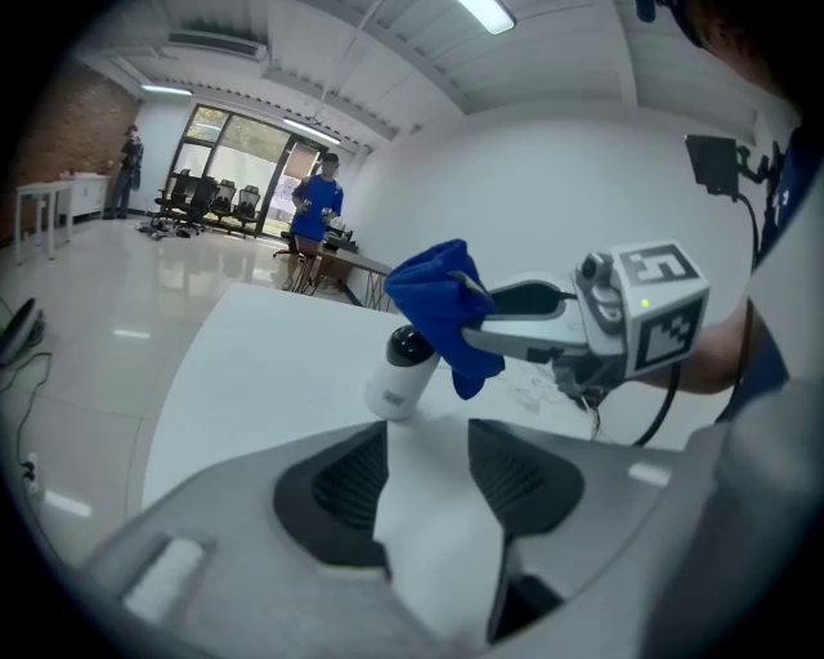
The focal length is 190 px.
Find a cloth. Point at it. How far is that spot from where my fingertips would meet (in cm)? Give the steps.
Where the fingertips would meet: pixel (433, 416), depth: about 11.0 cm
Cloth: pixel (446, 303), depth: about 13.0 cm
Forward = object depth - fingertip depth = 13.0 - 11.0 = 2.0 cm
Right of the fingertips: about 1.0 cm
Down from the fingertips: about -7.0 cm
Distance = sqrt(forward^2 + right^2 + down^2) = sqrt(2.0^2 + 1.0^2 + (-7.0)^2) = 7.3 cm
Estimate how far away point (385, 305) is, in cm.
199.1
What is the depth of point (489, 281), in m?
1.194
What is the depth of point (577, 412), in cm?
51.3
